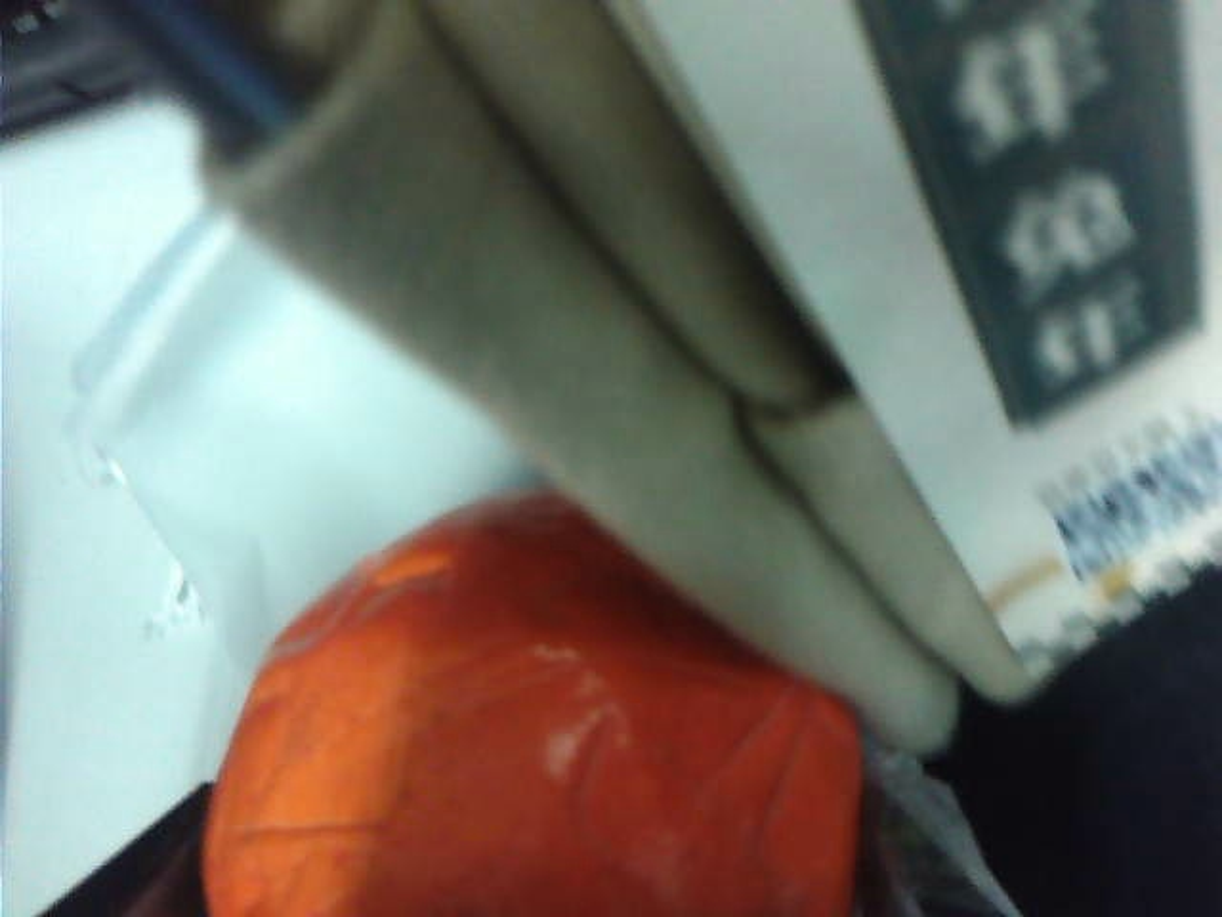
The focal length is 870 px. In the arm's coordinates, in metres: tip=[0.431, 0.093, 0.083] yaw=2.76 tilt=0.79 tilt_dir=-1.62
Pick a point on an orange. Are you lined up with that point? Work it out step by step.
Orange: pixel (537, 747)
Spot straight below the gripper: (540, 793)
Gap right in the image: about 0.010 m
Gap up in the image: about 0.008 m
Image right, in the arm's axes = (cos(yaw), sin(yaw)) = (cos(2.76), sin(2.76)) = (-0.928, 0.372)
Image up, in the arm's axes = (-sin(yaw), cos(yaw)) = (-0.372, -0.928)
Move = gap right * image right + gap up * image up = 0.010 * (-0.928, 0.372) + 0.008 * (-0.372, -0.928) = (-0.012, -0.004) m
Target = tip + move = (0.431, 0.093) + (-0.012, -0.004) = (0.419, 0.089) m
Length of the move = sqrt((-0.012)^2 + (-0.004)^2) = 0.013 m
Lined up (within 0.02 m)? 0.013 < 0.02, so yes
